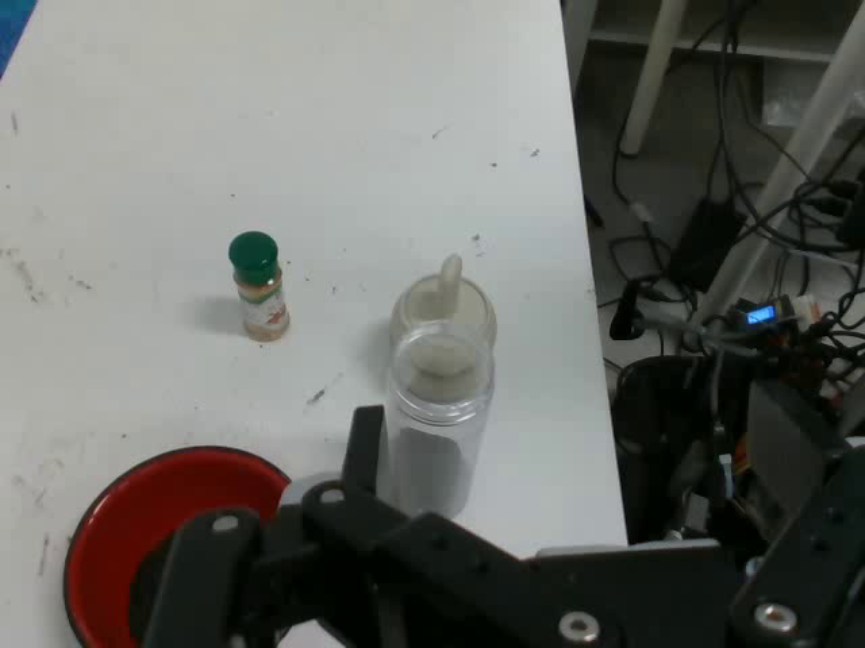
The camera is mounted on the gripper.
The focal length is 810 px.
If you had to point to where the red bowl near 184,482 is, would you point left or right of centre? Format: JSON
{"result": "left"}
Would it be wrong to say the red bowl near 184,482 is in the right half of the picture? Format: JSON
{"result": "yes"}
